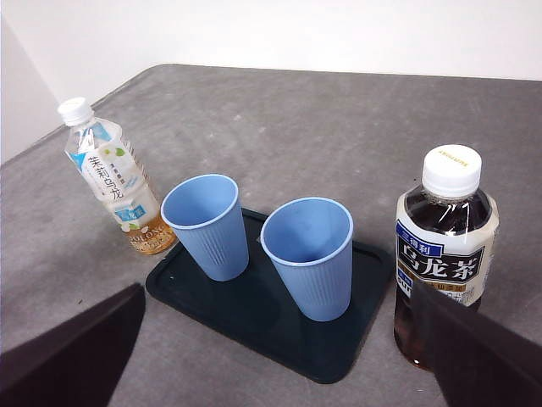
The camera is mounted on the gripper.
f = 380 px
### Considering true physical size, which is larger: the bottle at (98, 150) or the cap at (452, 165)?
the bottle

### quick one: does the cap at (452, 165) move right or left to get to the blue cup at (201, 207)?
left

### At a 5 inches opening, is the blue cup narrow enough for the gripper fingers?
yes

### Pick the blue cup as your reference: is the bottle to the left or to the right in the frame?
left

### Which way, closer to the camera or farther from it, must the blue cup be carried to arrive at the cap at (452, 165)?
closer

